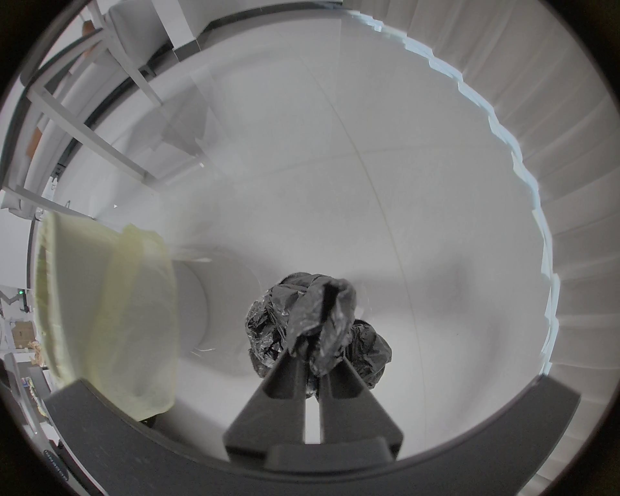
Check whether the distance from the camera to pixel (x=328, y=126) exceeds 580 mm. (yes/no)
No.

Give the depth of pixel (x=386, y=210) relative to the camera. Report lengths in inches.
11.2

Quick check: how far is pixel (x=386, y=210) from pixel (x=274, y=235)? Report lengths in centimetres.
20.4

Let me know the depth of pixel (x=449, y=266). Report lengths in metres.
0.268

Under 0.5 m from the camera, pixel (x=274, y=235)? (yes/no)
Yes.

